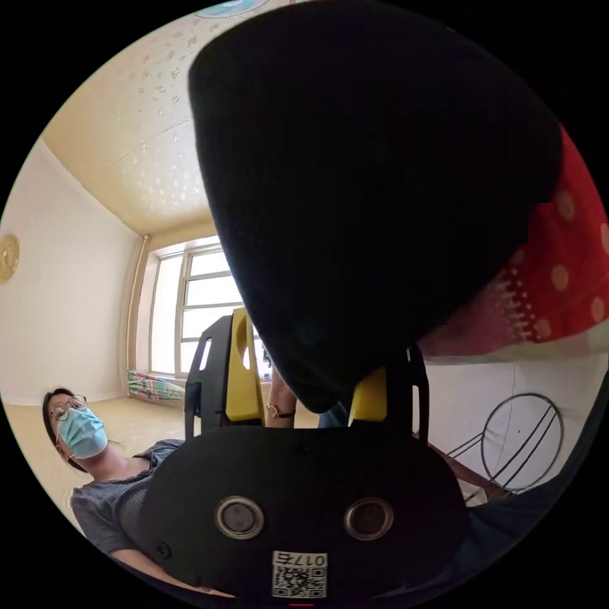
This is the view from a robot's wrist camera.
If I'm looking through this camera, how far away is the spot at column 310, row 441?
A) 2.1cm
B) 4.6cm
B

How far from the camera would you say the spot at column 339, row 462 is?
A) 4.0cm
B) 1.8cm
A

What depth does the camera see the spot at column 263, row 433 at?
A) 4.7cm
B) 17.6cm
C) 9.1cm
D) 2.4cm
A

Find the distance between the spot at column 263, row 433 and the spot at column 339, row 462.
A) 5.2cm
B) 1.2cm
C) 2.4cm
C

Guess how far the spot at column 331, row 447 is from the lens.
A) 18.5cm
B) 4.4cm
C) 9.0cm
B

